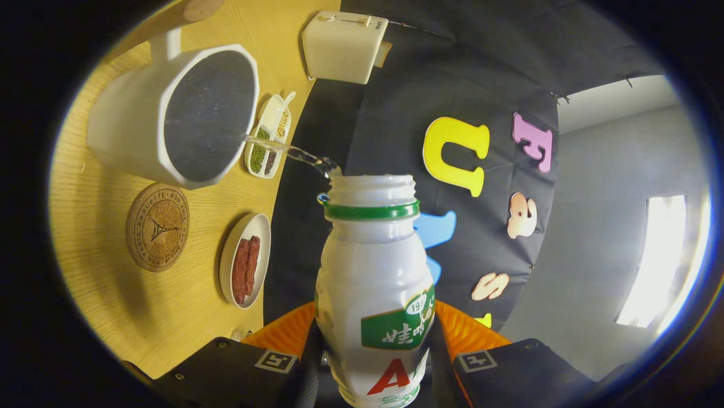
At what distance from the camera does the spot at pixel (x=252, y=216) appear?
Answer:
Around 14.1 inches.
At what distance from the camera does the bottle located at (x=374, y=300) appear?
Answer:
Around 3.2 inches.
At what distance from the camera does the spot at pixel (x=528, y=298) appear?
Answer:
Around 38.1 inches.
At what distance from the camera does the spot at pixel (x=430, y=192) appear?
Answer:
Around 33.3 inches.
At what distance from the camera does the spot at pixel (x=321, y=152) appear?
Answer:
Around 30.7 inches.
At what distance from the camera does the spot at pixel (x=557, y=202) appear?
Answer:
Around 41.2 inches.
